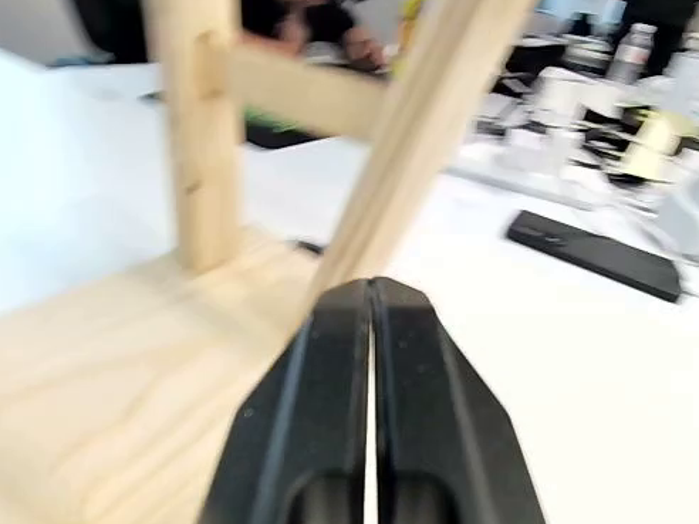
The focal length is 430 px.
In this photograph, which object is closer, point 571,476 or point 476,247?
point 571,476

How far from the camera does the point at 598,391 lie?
255mm

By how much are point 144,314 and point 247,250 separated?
0.09 m

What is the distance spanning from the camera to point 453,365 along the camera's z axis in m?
0.07

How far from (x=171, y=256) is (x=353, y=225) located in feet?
0.53

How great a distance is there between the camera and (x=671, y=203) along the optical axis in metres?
0.46

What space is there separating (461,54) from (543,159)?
16.64 inches

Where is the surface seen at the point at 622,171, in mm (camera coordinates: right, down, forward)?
(419, -139, 658)

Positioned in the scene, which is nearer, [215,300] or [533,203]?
[215,300]

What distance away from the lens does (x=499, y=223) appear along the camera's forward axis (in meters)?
0.45

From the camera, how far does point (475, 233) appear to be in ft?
1.38

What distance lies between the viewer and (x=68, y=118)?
49.9 centimetres

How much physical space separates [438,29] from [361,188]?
0.06 meters

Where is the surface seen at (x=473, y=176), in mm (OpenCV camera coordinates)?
(158, -108, 548)

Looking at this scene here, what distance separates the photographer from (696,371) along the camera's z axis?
287mm

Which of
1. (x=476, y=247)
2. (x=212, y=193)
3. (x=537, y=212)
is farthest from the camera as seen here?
(x=537, y=212)

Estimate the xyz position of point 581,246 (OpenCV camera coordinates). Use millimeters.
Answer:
(223, -15, 410)

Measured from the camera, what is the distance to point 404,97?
14.6 centimetres

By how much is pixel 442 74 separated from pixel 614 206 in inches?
19.65

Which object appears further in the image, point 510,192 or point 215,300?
point 510,192

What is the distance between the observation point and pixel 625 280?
0.37 meters

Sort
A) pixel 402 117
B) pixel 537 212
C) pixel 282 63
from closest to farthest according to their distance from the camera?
pixel 402 117 < pixel 282 63 < pixel 537 212

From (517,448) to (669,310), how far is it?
0.38 m
